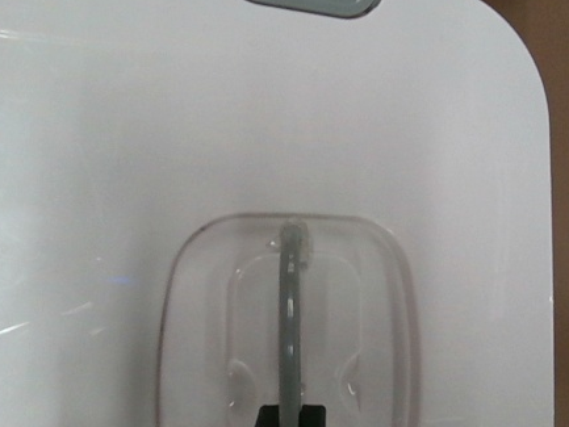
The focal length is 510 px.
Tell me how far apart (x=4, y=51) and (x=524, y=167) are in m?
0.207

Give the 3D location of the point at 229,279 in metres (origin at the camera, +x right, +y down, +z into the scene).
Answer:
(-0.022, 0.026, 0.203)

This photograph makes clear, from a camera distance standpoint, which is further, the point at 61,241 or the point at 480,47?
the point at 480,47

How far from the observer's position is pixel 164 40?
0.205 m

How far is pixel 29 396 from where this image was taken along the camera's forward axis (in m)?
0.182

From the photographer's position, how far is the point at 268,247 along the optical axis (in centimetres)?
20.7

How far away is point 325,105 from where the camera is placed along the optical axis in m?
0.215

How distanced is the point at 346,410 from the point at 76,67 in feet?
0.557

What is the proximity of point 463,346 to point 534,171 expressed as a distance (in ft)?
0.267

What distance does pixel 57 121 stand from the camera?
0.197 meters

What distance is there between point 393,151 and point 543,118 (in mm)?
67

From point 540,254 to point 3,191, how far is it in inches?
8.33

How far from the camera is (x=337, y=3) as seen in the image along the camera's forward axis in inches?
8.41

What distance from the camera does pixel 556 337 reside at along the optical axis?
50.4cm

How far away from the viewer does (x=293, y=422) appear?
0.479 feet

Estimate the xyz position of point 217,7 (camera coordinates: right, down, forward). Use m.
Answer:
(-0.026, -0.081, 0.208)

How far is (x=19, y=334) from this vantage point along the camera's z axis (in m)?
0.185

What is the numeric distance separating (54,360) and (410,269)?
144mm

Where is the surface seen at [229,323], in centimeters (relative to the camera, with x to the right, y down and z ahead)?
(-2.2, 4.4, 20.0)

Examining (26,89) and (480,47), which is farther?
(480,47)
